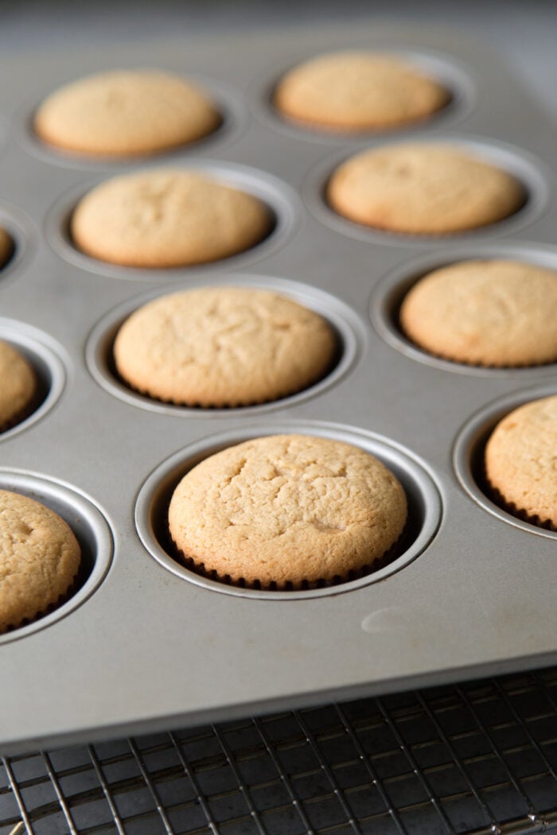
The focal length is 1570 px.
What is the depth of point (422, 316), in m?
0.48
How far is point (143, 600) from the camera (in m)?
0.39
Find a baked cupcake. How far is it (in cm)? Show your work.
Position in the image: (287, 512)
Edges: (169, 518), (406, 505)
Size in the image = √((406 - 169)² + (518 - 505)²) = 237 px
Physical size ≈ 6.2 cm
Distance = focal length × physical size / size in the image = 1570 × 6.2 / 237 = 41.1 cm
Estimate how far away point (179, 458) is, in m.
0.43
